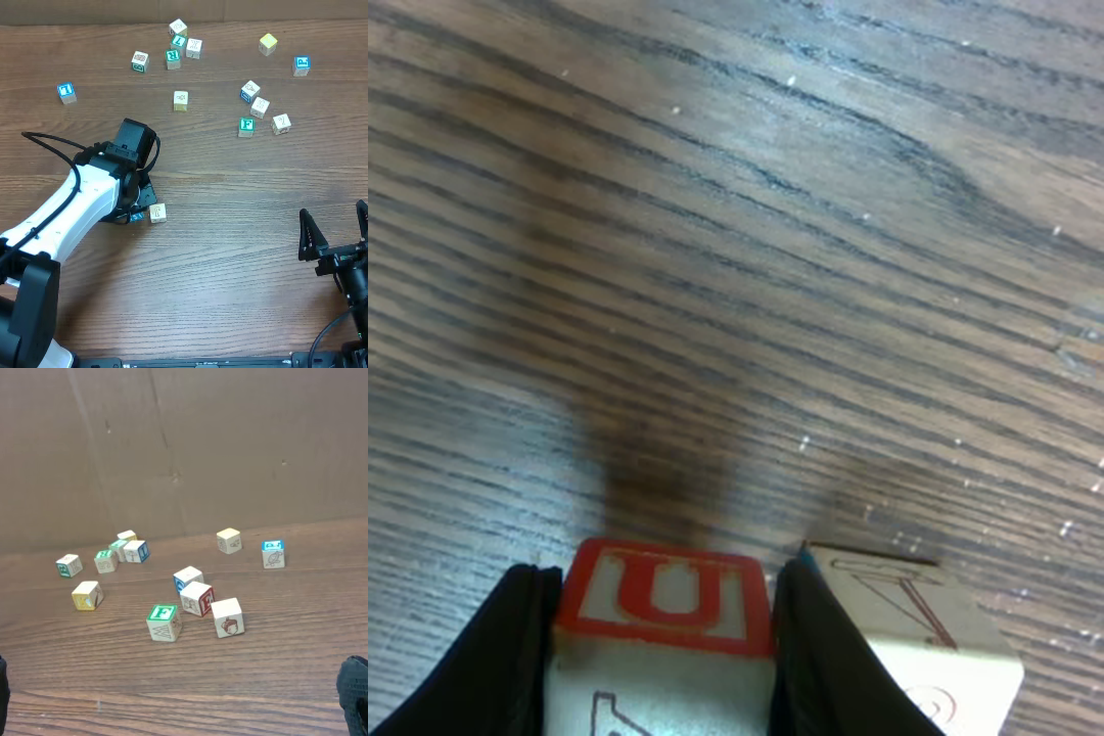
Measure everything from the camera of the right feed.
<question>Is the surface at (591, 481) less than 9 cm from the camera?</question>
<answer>Nope.</answer>
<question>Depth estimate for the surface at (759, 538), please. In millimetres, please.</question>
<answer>About 136 mm.</answer>
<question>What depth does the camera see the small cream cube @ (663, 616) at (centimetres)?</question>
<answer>About 7.9 cm.</answer>
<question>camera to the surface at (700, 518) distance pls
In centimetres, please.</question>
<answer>About 13.2 cm.</answer>
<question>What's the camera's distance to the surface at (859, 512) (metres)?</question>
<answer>About 0.138 m.</answer>
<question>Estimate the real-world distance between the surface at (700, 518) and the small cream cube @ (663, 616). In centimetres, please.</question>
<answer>About 5.3 cm.</answer>
